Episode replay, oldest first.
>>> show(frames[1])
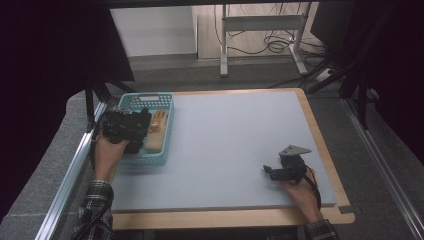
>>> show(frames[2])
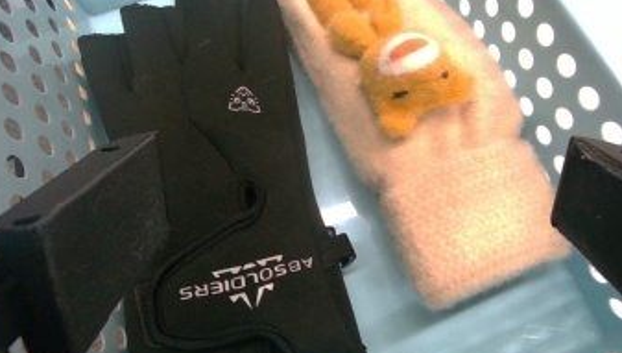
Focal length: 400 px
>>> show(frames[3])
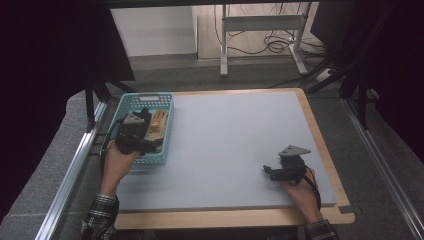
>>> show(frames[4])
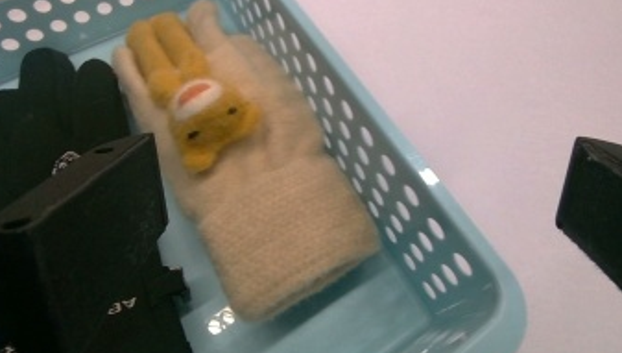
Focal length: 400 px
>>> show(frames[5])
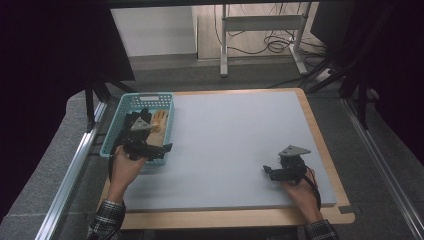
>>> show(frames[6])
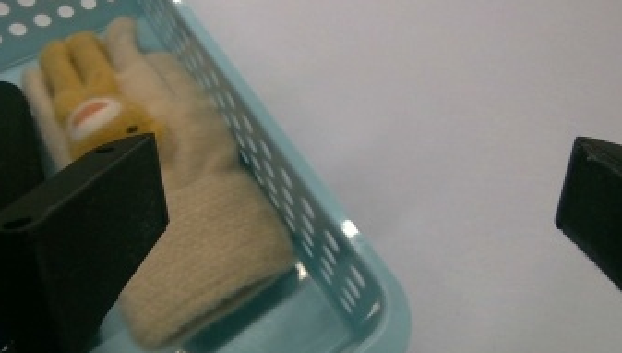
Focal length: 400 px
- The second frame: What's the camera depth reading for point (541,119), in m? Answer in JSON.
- {"value_m": 0.165}
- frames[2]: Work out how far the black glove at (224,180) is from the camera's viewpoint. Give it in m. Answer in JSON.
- {"value_m": 0.166}
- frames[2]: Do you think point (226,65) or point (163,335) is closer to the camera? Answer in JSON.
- {"value": "point (163,335)"}
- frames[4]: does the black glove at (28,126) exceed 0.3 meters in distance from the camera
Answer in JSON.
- {"value": false}
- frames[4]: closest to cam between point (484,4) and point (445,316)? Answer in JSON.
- {"value": "point (445,316)"}
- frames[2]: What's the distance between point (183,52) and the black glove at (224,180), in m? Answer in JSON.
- {"value_m": 0.067}
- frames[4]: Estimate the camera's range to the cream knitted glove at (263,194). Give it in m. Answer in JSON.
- {"value_m": 0.179}
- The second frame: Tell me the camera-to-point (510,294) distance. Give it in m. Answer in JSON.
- {"value_m": 0.180}
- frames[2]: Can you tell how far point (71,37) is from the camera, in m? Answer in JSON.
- {"value_m": 0.214}
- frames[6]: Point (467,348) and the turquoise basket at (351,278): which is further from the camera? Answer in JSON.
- {"value": "point (467,348)"}
